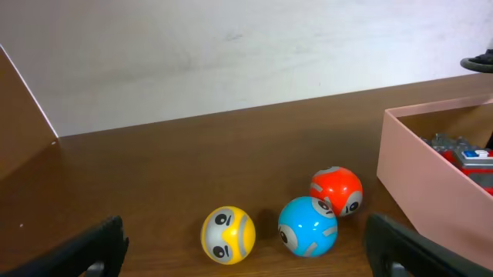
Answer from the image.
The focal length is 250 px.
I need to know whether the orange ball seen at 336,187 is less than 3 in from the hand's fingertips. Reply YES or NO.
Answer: NO
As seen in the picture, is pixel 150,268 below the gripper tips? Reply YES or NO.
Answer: YES
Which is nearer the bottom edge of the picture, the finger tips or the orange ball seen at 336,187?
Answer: The finger tips
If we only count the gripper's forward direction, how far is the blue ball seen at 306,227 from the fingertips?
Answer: 4.0 in
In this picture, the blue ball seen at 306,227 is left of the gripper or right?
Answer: Right
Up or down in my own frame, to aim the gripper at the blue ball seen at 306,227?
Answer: Down
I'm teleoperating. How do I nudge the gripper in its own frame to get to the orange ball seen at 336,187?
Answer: Right by 3.8 in, down by 3.7 in and forward by 5.9 in
